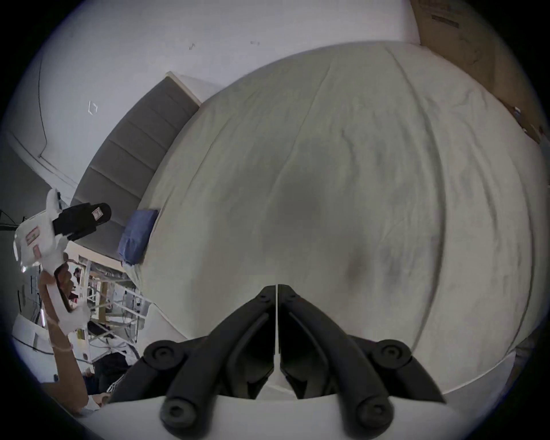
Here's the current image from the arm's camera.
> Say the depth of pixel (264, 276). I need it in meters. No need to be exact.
~0.19 meters
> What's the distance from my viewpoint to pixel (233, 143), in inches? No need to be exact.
~14 inches
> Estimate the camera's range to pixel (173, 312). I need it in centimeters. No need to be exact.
~24 centimeters
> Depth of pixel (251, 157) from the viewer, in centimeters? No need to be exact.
~29 centimeters
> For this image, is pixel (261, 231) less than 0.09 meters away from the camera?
nope
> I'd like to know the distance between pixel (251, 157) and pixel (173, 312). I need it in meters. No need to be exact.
~0.33 meters
